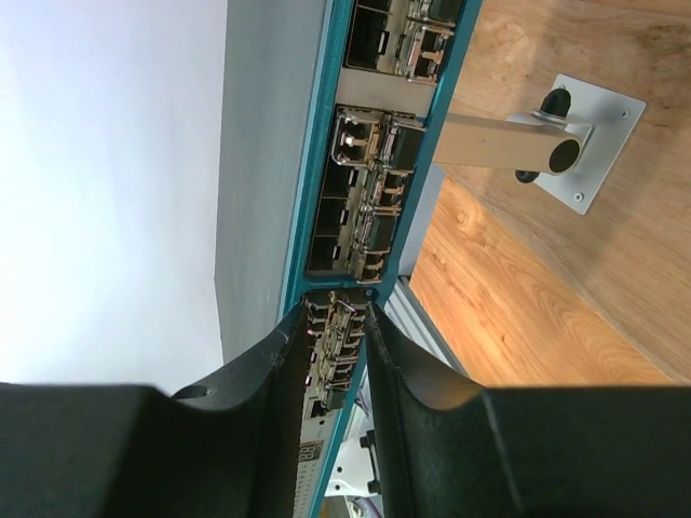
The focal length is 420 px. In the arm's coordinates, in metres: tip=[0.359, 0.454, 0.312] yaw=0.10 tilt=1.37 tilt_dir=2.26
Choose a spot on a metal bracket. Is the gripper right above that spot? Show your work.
Metal bracket: pixel (612, 113)
Where the gripper would land: (337, 314)
Offset right in the image ≈ -0.098 m (as if seen from straight overhead; perspective puts the point's pixel right of the landing spot)
Offset up in the image ≈ 0.159 m
Image right, in the arm's axes = (cos(yaw), sin(yaw)) = (cos(0.10), sin(0.10)) = (0.995, 0.100)
Image up, in the arm's axes = (-sin(yaw), cos(yaw)) = (-0.100, 0.995)
Move = offset right × image right + offset up × image up = -0.098 × (0.995, 0.100) + 0.159 × (-0.100, 0.995) = (-0.113, 0.148) m
New position = tip + move = (0.359, 0.454) + (-0.113, 0.148) = (0.246, 0.602) m
Length of the move = √((-0.113)² + 0.148²) = 0.186 m
Lined up (within 0.02 m)? 0.186 ≥ 0.02, so no
